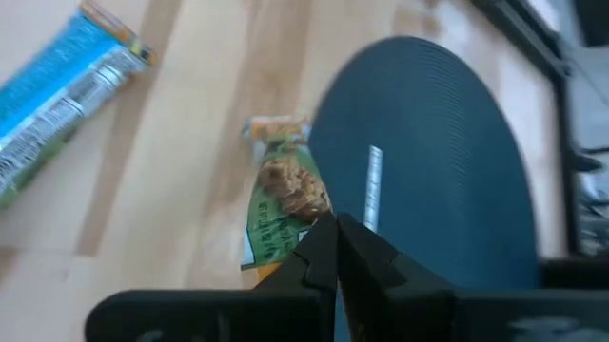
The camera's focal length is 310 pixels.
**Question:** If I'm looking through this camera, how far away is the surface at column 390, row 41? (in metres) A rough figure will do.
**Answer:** 0.29 m

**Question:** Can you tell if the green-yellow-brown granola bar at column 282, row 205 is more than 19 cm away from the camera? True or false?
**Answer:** false

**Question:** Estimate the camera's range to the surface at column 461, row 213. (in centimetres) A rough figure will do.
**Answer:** 31 cm

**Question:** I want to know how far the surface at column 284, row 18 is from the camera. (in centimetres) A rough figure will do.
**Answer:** 22 cm

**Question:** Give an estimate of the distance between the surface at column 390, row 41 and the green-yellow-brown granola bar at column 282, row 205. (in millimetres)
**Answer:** 236 mm

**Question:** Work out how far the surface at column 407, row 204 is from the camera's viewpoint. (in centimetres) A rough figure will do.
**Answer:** 27 cm

